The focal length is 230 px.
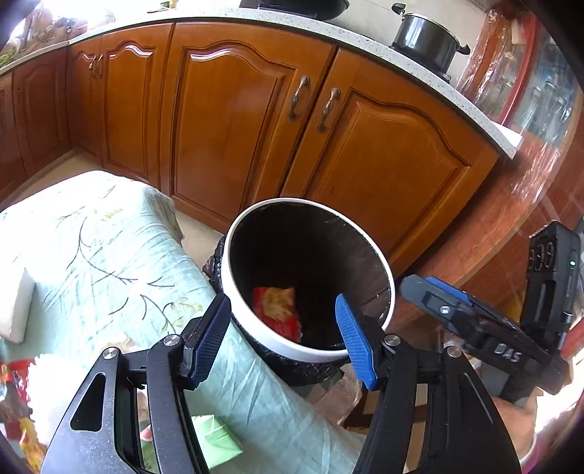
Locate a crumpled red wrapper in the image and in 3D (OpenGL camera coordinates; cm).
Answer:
(276,308), at (-0.7, -9.1, -28.7)

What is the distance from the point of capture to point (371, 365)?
67 mm

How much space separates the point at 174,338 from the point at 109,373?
0.031 meters

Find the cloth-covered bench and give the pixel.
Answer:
[95, 240]

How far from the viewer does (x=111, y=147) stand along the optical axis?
0.721 metres

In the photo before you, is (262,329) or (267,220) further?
(267,220)

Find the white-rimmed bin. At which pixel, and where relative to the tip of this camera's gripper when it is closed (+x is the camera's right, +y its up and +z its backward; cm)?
[379, 255], offset (12.8, 1.4, -14.2)

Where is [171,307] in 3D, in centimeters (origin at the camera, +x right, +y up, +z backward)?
(-9.7, -6.0, -17.7)

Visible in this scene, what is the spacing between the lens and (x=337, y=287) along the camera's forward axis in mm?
336

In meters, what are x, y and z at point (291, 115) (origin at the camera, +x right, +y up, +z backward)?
(0.023, 0.277, -0.449)

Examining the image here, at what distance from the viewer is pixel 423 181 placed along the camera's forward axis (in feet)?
1.461

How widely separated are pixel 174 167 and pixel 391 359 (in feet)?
2.592

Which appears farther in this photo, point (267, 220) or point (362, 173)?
point (362, 173)

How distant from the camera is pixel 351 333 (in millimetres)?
91

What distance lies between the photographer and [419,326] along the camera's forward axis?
55.6cm

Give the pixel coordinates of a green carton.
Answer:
[215,438]

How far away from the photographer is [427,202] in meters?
0.472

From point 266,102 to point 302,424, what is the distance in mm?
569

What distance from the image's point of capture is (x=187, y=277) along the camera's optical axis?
205 millimetres

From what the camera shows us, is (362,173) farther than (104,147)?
No

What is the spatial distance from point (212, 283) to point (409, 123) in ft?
1.577
